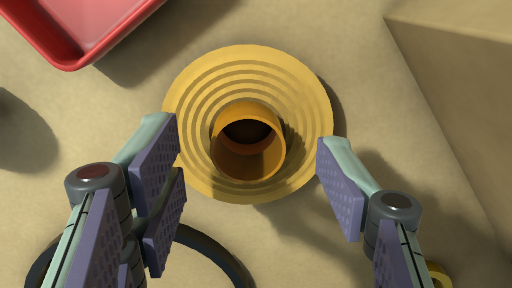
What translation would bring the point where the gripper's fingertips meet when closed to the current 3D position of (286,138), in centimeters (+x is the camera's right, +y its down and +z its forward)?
(1.9, -1.6, 4.3)

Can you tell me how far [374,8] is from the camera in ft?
0.555

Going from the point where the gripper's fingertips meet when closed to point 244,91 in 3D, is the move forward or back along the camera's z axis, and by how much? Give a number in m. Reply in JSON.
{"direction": "forward", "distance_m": 0.032}

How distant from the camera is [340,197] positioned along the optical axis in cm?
11.3

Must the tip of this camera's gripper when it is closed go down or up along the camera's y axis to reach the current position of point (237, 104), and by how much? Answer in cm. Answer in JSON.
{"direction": "up", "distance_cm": 3.2}

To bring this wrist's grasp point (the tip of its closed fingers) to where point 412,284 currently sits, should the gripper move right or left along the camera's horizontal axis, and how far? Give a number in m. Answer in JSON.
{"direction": "right", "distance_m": 0.037}

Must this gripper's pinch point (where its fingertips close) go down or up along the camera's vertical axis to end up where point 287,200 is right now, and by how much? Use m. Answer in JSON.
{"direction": "down", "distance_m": 0.025}

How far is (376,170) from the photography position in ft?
0.693

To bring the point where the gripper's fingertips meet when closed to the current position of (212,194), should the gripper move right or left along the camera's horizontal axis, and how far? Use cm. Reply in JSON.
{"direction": "left", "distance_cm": 2.3}

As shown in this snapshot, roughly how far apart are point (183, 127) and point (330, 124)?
0.254ft

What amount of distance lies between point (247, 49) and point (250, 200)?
87mm

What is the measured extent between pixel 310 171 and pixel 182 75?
87 millimetres

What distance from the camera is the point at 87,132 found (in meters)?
0.193

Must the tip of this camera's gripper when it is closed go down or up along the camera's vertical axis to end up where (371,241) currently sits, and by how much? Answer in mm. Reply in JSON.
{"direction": "down", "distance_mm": 17}

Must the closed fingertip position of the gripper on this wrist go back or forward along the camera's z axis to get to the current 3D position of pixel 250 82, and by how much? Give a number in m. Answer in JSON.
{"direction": "forward", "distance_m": 0.030}

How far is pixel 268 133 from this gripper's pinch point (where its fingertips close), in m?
0.069

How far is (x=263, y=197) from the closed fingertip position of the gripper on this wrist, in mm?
63

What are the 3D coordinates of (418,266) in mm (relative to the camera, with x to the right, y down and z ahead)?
(40, 30, 80)

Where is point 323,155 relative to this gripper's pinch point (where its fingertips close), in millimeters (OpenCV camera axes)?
(30, -8, 2)

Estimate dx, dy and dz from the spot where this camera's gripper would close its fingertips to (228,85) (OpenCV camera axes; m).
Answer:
(-0.011, -0.042, 0.030)
